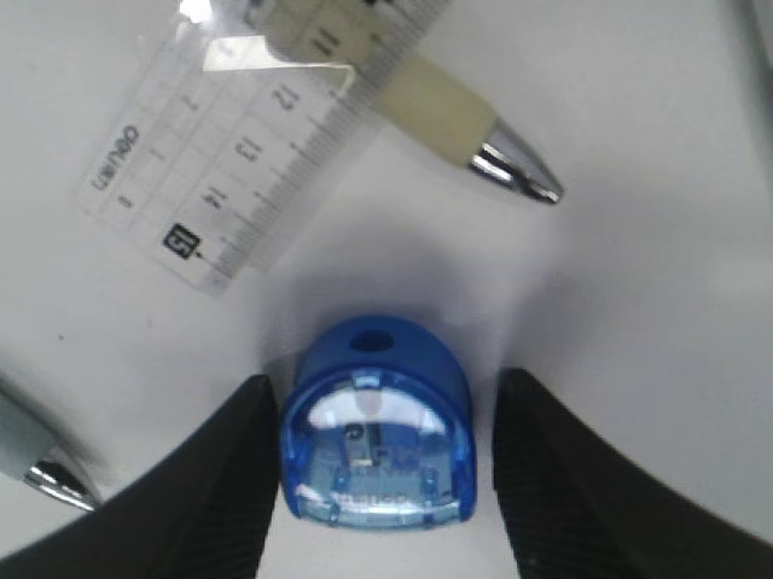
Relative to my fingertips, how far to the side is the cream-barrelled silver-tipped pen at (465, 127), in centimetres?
Probably 1.2 centimetres to the right.
